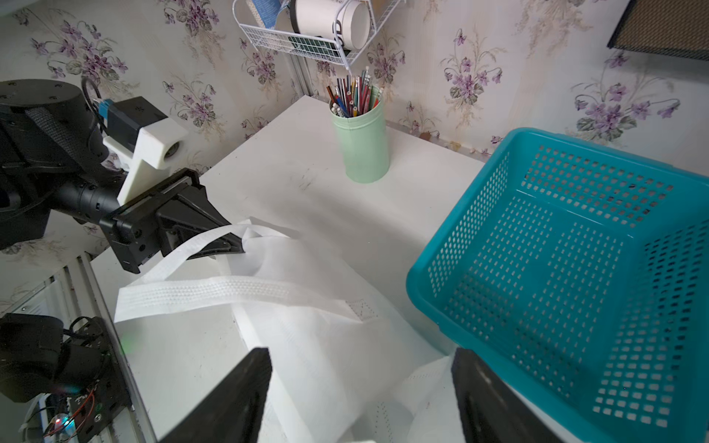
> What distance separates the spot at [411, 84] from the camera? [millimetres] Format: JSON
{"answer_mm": 585}
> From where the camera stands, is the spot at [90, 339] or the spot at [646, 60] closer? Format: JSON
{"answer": "spot at [646, 60]"}
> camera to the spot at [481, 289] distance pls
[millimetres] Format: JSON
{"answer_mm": 390}
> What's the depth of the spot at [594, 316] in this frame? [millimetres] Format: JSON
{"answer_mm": 343}
